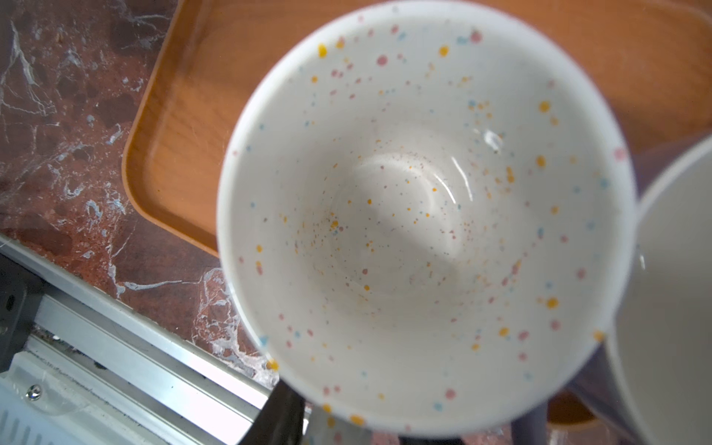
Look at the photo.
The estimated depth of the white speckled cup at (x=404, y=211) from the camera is 0.130 m.
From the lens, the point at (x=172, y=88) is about 0.170 m away.
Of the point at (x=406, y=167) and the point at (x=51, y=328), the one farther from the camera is the point at (x=51, y=328).
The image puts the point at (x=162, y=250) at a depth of 0.174 m.
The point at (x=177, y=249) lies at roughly 0.172 m from the camera.
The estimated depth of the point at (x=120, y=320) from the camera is 0.177 m.
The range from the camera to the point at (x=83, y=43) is 0.189 m.
